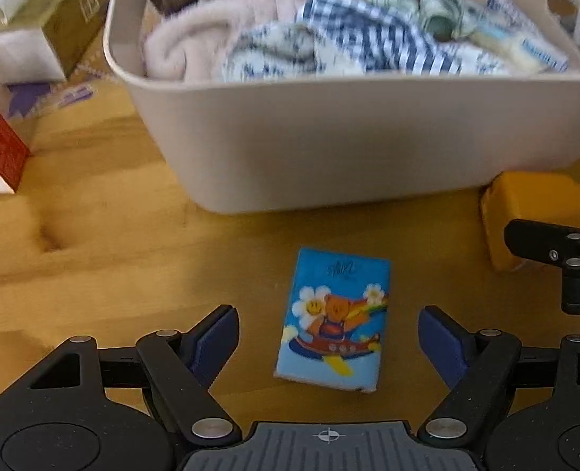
Operator: Need the farther of the wooden counter at (82, 253) and the beige basket at (384, 147) from the camera. Return JSON.
Robot: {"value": "wooden counter"}
Operator: Between the surface at (529, 297) and the surface at (348, 26), what's closest to the camera? Return JSON.
Robot: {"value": "surface at (348, 26)"}
Operator: Quick one: depth of the surface at (390, 314)? I need it in mm. Return JSON.
Robot: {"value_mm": 205}
Operator: closer to camera: the surface at (573, 80) or the surface at (96, 63)? Return JSON.
Robot: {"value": "surface at (573, 80)"}
Operator: Which one is more distant from the lens: the surface at (512, 229) or the surface at (228, 240)? Return JSON.
Robot: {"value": "surface at (228, 240)"}
